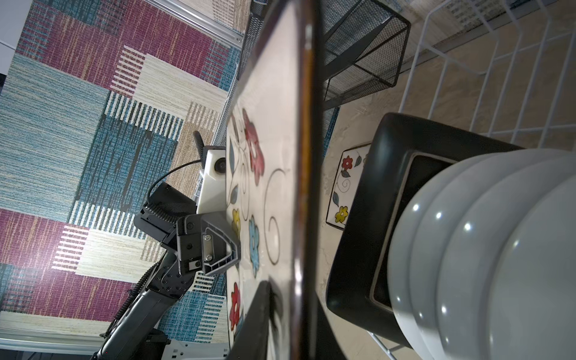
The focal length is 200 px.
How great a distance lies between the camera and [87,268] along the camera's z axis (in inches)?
24.82

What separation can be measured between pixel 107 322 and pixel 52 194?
16.40 inches

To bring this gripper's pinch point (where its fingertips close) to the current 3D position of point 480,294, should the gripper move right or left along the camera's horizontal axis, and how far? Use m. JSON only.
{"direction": "right", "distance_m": 0.120}

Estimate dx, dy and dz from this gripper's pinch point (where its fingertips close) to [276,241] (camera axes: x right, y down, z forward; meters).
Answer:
(-0.002, -0.027, -0.013)

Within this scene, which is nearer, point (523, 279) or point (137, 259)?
point (523, 279)

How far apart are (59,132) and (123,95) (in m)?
0.196

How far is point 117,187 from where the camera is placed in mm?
635

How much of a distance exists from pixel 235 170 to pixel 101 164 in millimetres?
672

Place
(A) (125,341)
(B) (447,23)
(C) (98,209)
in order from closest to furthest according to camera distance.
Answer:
1. (A) (125,341)
2. (B) (447,23)
3. (C) (98,209)

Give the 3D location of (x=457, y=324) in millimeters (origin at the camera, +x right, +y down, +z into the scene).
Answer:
(114, 91, 133)

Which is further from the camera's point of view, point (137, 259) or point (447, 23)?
point (137, 259)

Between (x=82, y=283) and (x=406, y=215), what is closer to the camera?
(x=406, y=215)

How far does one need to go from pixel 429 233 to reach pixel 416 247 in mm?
14

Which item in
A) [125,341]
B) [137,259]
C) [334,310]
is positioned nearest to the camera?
[334,310]

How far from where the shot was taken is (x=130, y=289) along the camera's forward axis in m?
0.672

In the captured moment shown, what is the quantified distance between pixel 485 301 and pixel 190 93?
0.779m

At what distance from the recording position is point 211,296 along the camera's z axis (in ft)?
2.486

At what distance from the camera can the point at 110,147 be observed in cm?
62.0

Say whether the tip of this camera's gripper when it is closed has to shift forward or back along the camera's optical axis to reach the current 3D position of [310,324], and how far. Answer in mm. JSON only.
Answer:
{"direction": "back", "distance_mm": 34}

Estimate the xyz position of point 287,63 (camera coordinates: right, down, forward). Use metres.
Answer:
(0.001, -0.033, 0.064)

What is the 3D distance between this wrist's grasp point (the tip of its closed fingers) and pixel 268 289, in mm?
13

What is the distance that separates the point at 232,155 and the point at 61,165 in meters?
0.716

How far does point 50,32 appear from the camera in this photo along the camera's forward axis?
0.554m

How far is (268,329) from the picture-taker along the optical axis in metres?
0.069

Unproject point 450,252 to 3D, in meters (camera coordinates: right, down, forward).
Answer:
(0.116, 0.049, 0.142)

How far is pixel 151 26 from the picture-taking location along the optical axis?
0.624 m

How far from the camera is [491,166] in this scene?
0.504 feet
